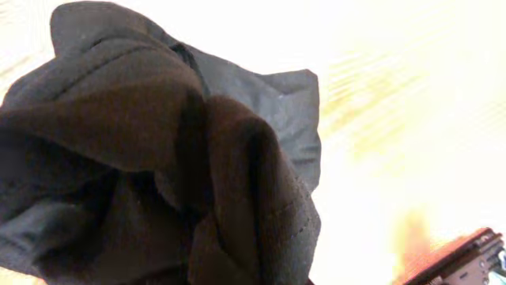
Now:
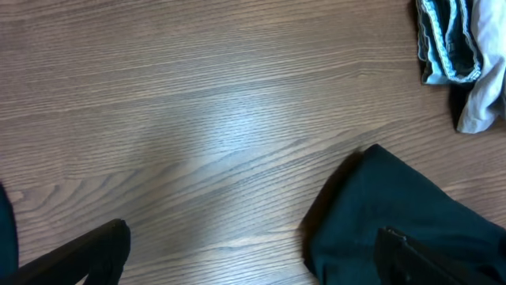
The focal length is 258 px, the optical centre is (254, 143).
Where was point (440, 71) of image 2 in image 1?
out of view
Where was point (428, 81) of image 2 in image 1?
out of view
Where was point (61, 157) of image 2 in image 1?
out of view
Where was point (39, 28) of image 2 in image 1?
out of view
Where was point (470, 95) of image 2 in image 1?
out of view
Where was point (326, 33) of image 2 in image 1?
out of view
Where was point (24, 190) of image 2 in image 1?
out of view
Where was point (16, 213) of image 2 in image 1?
out of view
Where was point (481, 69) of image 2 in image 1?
out of view
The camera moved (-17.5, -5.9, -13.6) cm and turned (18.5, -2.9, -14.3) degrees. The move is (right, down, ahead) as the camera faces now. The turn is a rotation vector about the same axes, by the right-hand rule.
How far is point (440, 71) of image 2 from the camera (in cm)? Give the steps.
Same point in image 1: out of view, so can't triangulate
Estimated depth ≈ 40.1 cm
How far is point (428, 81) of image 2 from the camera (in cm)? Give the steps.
Same point in image 1: out of view, so can't triangulate
Estimated depth ≈ 41.6 cm
